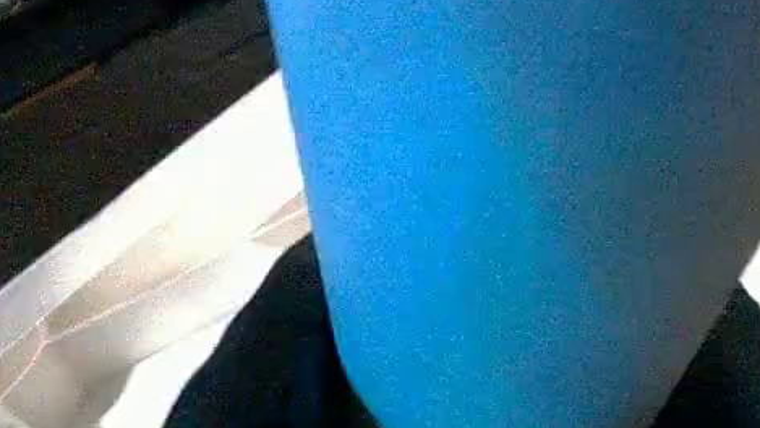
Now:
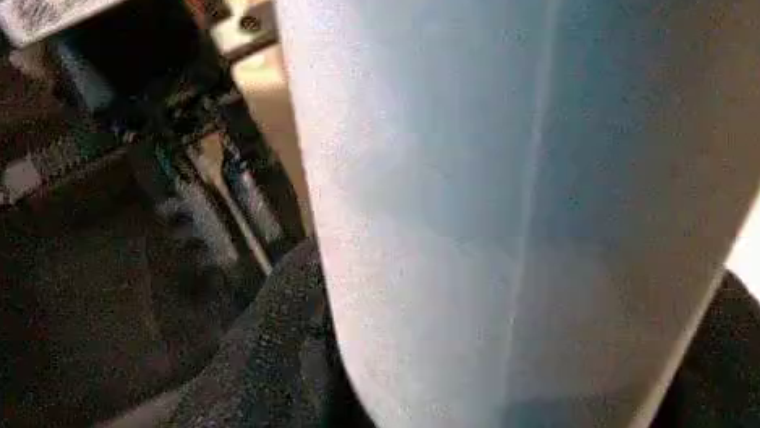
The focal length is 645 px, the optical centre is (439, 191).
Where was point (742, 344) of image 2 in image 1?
on the gripper
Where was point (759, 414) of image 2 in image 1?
on the gripper
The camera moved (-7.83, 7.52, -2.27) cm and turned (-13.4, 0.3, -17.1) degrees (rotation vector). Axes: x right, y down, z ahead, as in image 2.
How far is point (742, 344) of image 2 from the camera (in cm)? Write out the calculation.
In image 1: it moves with the camera, so can't triangulate
Depth ≈ 7.7 cm
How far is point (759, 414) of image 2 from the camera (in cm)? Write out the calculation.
In image 1: it moves with the camera, so can't triangulate
Depth ≈ 6.9 cm
